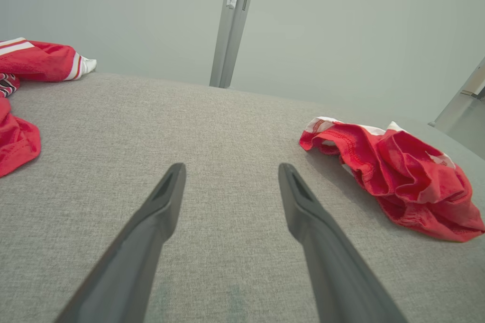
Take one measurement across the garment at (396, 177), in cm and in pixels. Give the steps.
Actual size ≈ 7.1 cm
Edge pixels: (378, 201), (425, 143)
Size in the image = sqrt((425 - 378)^2 + (201 - 143)^2) = 75 px
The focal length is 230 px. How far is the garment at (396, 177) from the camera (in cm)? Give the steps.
Depth = focal length * actual size / size in the image = 230 * 7.1 / 75 = 21.8 cm
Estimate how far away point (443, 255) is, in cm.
21.4
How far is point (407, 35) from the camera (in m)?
0.735
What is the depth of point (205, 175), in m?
0.221
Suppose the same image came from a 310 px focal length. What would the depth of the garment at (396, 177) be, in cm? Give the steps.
Depth = focal length * actual size / size in the image = 310 * 7.1 / 75 = 29.3 cm
